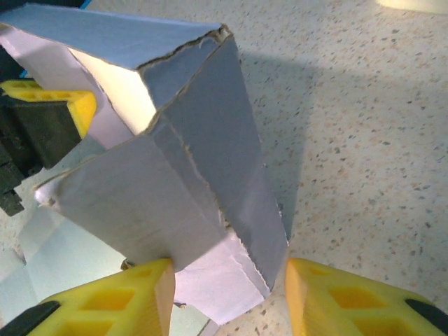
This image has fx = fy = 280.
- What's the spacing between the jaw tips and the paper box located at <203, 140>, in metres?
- 0.047 metres.
